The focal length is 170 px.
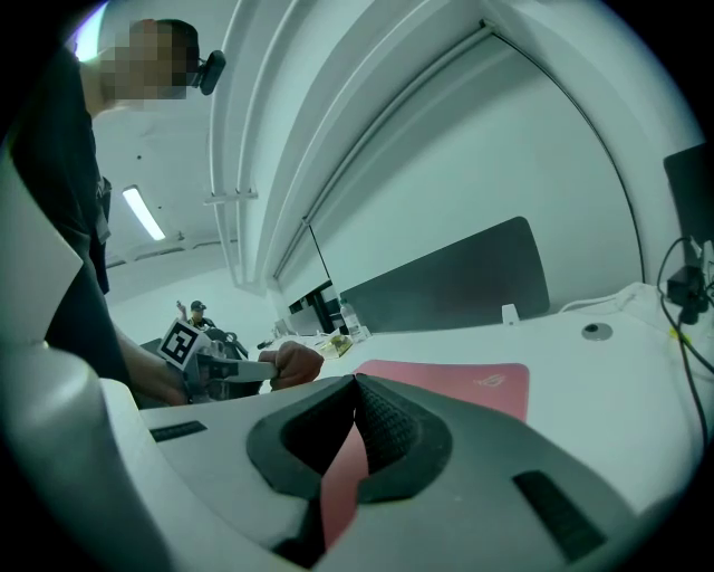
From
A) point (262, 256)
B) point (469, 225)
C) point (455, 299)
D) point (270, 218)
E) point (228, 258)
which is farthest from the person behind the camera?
point (262, 256)

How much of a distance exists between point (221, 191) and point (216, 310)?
9.184ft

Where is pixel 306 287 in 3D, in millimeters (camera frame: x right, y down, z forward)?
(-584, -4, 1907)

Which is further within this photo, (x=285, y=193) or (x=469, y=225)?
(x=285, y=193)

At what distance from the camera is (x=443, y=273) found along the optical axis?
45.5 centimetres

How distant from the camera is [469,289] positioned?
1.352 feet

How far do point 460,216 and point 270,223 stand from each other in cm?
173.3

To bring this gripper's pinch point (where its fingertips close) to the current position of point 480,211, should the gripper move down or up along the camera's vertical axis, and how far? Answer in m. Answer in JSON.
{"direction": "up", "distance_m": 0.343}

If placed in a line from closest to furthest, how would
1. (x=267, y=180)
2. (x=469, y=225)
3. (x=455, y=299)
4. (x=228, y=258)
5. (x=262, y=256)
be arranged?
(x=455, y=299) < (x=469, y=225) < (x=267, y=180) < (x=228, y=258) < (x=262, y=256)

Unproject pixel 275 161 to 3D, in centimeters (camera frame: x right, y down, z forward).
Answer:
(-60.5, -93.7, 100.8)

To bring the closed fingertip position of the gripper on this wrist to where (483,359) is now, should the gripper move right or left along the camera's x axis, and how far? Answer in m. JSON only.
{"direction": "right", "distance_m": 0.276}

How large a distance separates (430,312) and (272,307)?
9.310 feet

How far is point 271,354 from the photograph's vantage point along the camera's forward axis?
0.251m

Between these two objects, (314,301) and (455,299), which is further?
(314,301)

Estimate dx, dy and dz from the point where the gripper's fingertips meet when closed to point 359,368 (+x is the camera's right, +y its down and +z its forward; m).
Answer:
(0.017, 0.202, 0.403)

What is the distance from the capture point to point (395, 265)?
35.76 inches

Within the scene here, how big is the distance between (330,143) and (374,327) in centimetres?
103.3

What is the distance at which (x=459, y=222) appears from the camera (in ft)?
1.973

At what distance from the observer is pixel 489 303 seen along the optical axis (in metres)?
0.380

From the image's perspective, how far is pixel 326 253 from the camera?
1392 mm

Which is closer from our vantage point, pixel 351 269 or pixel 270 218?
pixel 351 269

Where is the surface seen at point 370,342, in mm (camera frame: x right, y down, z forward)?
(61, 235, 710)

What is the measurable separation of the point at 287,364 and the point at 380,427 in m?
0.208

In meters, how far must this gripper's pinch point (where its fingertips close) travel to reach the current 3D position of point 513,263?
0.441

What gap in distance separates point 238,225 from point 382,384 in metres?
1.931

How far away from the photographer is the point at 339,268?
51.27 inches

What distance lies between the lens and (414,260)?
512 millimetres
